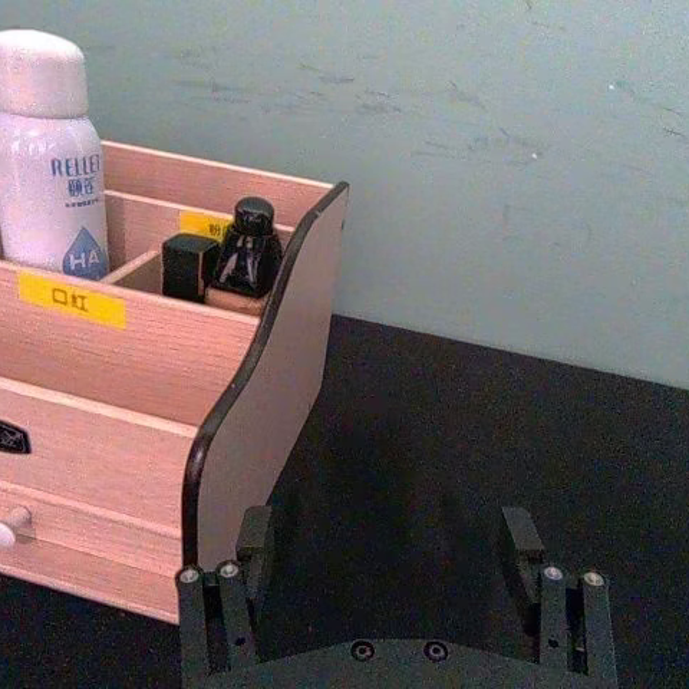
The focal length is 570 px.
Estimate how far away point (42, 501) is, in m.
0.221
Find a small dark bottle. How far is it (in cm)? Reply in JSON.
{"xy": [246, 257], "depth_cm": 24.1}
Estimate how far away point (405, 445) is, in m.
0.342
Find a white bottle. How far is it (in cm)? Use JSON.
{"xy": [45, 160], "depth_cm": 22.9}
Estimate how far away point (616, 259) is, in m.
0.426
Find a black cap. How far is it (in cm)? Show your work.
Location: (188, 266)
Opposite edges: (161, 260), (213, 272)
Size in pixels = √((213 - 161)² + (272 - 260)²) = 53 px
Actual size ≈ 2.2 cm
Distance = focal length · actual size / size in pixels = 570 · 2.2 / 53 = 23.7 cm
